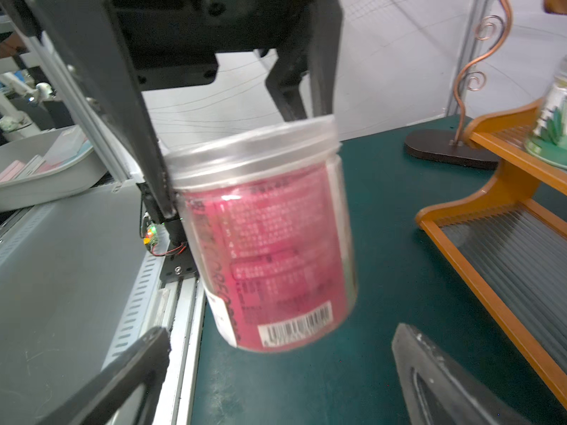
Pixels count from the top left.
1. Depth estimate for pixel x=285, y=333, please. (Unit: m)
approx. 0.104 meters
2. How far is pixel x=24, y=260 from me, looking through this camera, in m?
approx. 0.504 meters
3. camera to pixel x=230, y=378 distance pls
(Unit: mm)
approx. 295 millimeters
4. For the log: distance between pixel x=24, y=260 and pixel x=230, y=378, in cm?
approx. 54.5 centimeters
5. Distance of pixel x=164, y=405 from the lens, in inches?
approx. 11.0 inches
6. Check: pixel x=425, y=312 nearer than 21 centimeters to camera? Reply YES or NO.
NO
